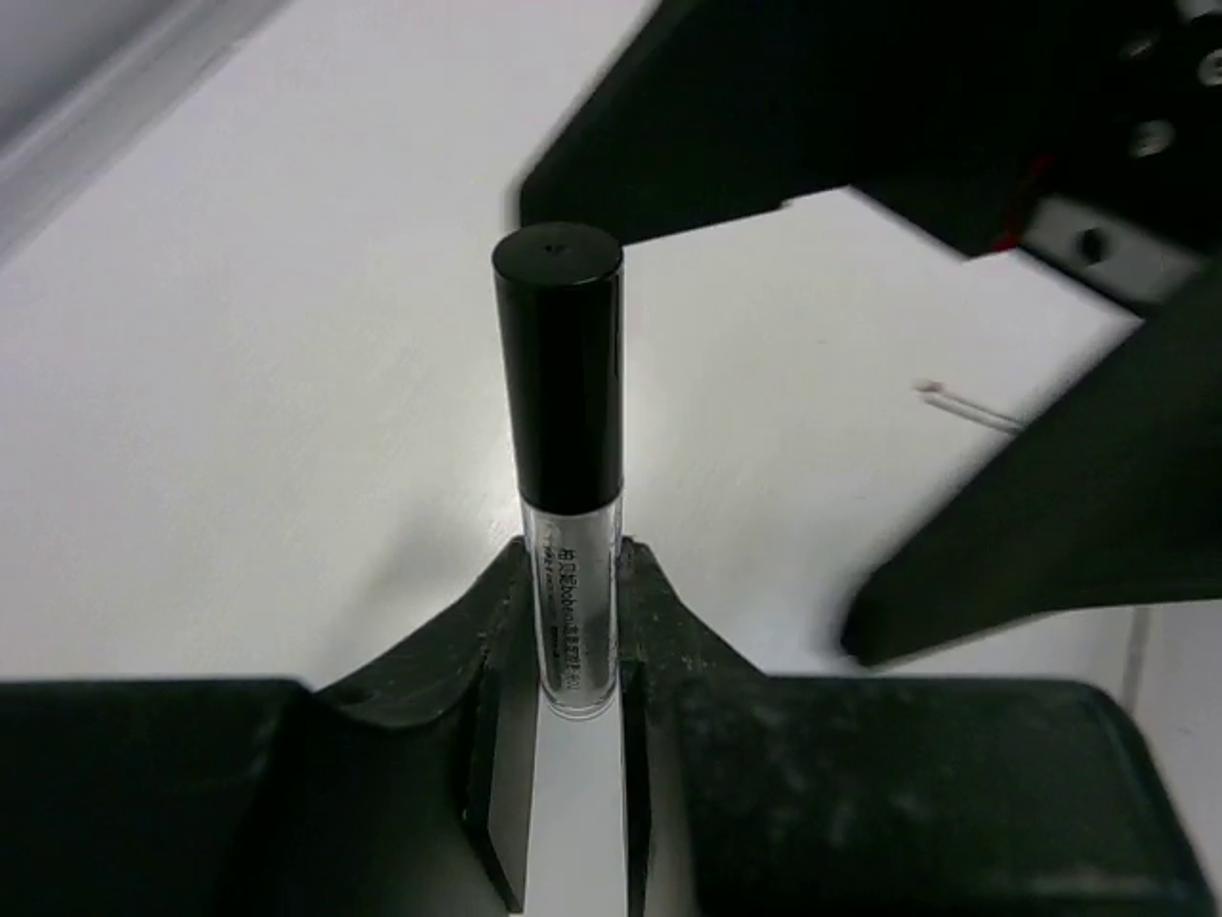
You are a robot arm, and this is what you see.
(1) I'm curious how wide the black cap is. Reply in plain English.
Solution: The span of the black cap from edge to edge is 0.5 in.
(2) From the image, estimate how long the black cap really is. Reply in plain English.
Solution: The overall length of the black cap works out to 1.5 in.
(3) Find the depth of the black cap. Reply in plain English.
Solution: The distance between the lens and the black cap is 3.2 in.
